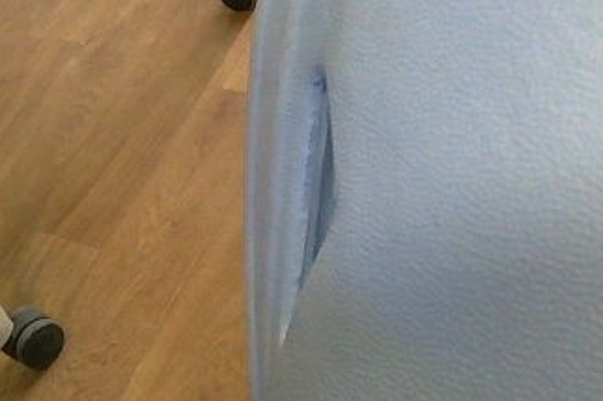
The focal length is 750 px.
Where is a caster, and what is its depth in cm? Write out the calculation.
Position in the image: (34, 344)
Opposite edges: (13, 326), (59, 355)
Apparent span = √((59 - 13)² + (355 - 326)²) = 54 px
Physical span ≈ 5.3 cm
Distance = focal length · physical span / apparent span = 750 · 5.3 / 54 = 73.6 cm
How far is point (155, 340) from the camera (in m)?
0.692
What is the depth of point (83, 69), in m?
0.949
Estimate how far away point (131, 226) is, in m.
0.773
